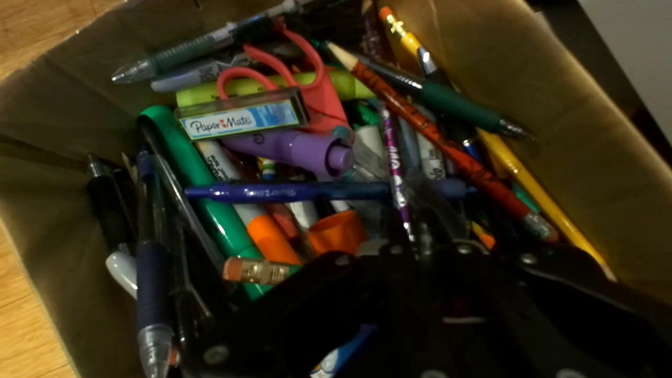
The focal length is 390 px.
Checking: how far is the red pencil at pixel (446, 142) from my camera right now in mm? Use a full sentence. The camera depth at the red pencil at pixel (446, 142) is 183 mm.
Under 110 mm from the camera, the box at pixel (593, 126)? No.
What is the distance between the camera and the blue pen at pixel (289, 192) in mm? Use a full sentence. The blue pen at pixel (289, 192) lies at roughly 171 mm from the camera.
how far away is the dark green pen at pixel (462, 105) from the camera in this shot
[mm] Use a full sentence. The depth of the dark green pen at pixel (462, 105) is 181 mm.
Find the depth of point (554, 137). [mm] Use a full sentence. By my estimate, point (554, 137) is 164 mm from the camera.
